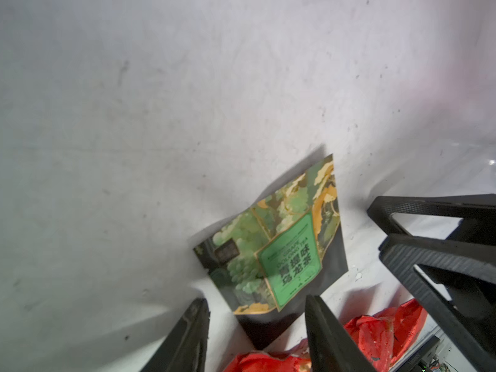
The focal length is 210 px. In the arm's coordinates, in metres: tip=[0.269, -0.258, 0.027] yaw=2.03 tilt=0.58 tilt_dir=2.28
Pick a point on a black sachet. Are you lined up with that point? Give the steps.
Black sachet: pixel (275, 257)
Spot straight below the gripper: (240, 291)
Error right in the picture ≈ 0.020 m
Error up in the picture ≈ 0.011 m
Picture right, in the arm's axes = (cos(yaw), sin(yaw)) = (cos(2.03), sin(2.03)) = (-0.443, 0.896)
Picture up, in the arm's axes = (-sin(yaw), cos(yaw)) = (-0.896, -0.443)
Move = error right × picture right + error up × picture up = 0.020 × (-0.443, 0.896) + 0.011 × (-0.896, -0.443) = (-0.019, 0.013) m
Goal = tip + move = (0.269, -0.258) + (-0.019, 0.013) = (0.250, -0.245) m
Length of the move = √((-0.019)² + 0.013²) = 0.023 m
Lined up (within 0.02 m)? 0.023 ≥ 0.02, so no
